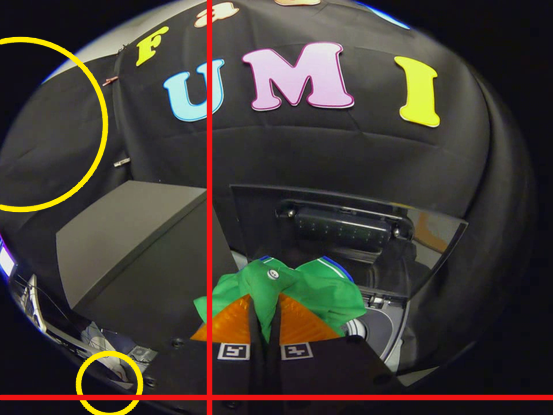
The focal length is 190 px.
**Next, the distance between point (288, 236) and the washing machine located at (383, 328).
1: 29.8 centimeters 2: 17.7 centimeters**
1

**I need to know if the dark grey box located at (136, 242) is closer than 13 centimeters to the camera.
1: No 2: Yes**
1

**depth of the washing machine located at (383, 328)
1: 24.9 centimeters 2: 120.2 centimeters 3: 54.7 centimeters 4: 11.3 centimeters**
1

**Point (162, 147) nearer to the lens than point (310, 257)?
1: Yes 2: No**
2

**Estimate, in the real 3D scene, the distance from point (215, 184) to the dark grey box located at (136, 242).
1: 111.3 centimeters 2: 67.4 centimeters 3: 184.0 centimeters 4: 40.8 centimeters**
2

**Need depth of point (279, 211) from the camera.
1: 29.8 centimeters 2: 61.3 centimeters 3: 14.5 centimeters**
1

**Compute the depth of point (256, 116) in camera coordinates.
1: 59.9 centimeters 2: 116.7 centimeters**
1

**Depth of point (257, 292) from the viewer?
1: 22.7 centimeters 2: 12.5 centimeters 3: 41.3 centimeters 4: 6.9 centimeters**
2

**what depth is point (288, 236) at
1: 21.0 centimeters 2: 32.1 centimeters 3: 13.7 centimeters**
2

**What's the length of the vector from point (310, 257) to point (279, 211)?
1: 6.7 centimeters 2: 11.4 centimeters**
2

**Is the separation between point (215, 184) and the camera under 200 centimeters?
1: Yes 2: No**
1

